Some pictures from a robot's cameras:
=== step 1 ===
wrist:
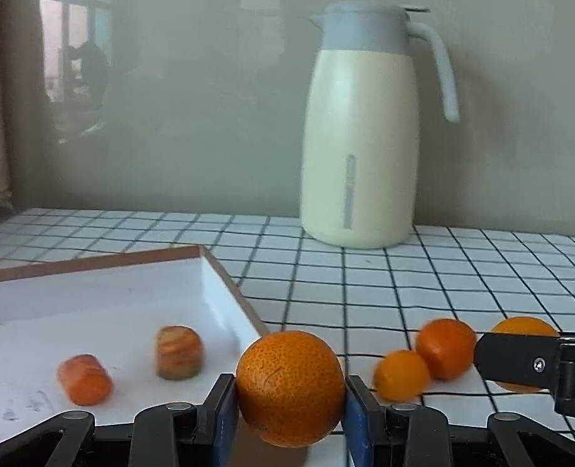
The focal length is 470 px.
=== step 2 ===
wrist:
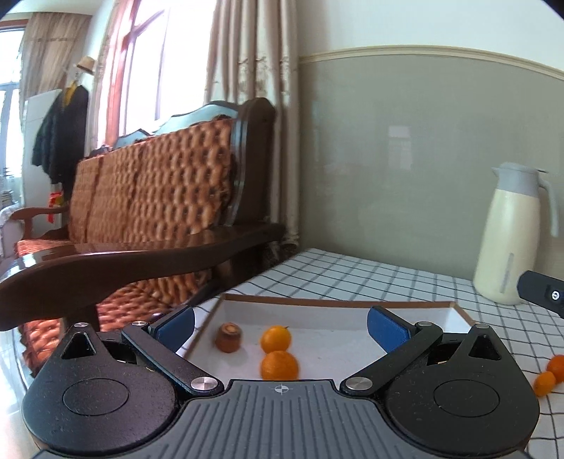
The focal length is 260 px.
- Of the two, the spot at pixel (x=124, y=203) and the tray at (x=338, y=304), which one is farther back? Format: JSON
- {"value": "spot at pixel (x=124, y=203)"}
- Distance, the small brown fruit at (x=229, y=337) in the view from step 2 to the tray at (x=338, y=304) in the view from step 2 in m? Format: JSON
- {"value_m": 0.142}
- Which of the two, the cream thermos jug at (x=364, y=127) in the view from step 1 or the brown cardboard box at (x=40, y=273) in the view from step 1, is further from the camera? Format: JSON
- {"value": "cream thermos jug"}
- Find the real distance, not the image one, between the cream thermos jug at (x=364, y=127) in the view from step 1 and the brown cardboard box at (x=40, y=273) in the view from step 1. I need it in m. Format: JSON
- {"value_m": 0.335}
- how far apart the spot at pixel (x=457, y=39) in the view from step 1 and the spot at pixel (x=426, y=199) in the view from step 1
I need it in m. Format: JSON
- {"value_m": 0.226}
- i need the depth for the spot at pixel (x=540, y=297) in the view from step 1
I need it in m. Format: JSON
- {"value_m": 0.400}
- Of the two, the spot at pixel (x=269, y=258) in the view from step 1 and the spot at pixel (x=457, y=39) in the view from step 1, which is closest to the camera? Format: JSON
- {"value": "spot at pixel (x=269, y=258) in the view from step 1"}
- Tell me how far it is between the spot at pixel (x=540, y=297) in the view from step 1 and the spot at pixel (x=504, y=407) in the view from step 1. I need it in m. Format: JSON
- {"value_m": 0.185}
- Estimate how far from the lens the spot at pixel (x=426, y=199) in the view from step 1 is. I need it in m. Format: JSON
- {"value_m": 0.622}
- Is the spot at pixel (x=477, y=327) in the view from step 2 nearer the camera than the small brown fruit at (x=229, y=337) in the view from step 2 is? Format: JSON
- {"value": true}
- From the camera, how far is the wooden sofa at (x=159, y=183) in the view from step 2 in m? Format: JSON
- {"value_m": 0.743}
